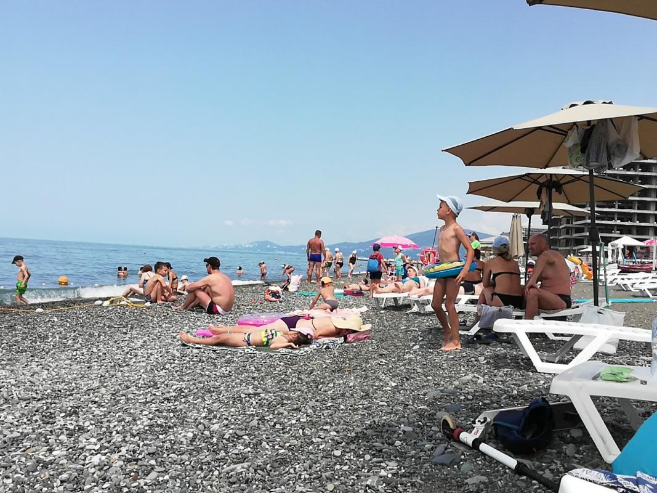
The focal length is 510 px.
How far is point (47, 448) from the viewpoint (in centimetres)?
355

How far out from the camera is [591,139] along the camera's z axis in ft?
18.3

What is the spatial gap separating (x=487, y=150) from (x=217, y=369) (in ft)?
13.9

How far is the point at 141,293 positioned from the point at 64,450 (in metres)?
11.8

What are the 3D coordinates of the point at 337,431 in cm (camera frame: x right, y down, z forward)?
(7, 132, 364)

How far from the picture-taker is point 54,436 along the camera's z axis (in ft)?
12.4

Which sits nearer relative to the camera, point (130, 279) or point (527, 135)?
point (527, 135)

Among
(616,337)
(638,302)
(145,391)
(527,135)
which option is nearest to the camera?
(616,337)

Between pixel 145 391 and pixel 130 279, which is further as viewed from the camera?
pixel 130 279

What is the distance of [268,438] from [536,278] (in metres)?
4.10

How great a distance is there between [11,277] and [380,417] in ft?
104

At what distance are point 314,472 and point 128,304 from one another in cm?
1064

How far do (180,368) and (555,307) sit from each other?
14.9 ft

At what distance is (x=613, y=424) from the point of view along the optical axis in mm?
3387

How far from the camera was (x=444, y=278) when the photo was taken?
623cm

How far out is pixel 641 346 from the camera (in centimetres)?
631

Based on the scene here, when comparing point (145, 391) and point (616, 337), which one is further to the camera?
point (145, 391)

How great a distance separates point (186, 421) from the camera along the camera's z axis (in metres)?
4.01

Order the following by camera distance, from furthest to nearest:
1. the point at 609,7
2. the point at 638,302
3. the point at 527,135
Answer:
the point at 638,302, the point at 527,135, the point at 609,7

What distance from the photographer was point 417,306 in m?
10.5

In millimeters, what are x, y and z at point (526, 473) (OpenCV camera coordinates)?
(1042, 1196, 2674)

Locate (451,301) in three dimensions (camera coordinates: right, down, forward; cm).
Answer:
(147, 66, 612)

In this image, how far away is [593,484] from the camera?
1499 mm
